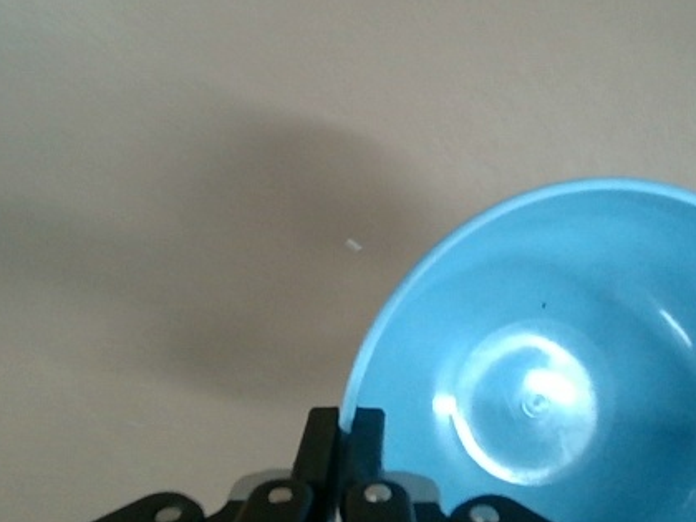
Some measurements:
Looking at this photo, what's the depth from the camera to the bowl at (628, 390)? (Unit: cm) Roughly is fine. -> approximately 20 cm
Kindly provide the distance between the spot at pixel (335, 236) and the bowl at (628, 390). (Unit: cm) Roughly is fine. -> approximately 15 cm
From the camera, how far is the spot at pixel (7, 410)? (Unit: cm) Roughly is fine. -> approximately 31 cm
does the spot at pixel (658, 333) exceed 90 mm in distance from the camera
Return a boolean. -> true
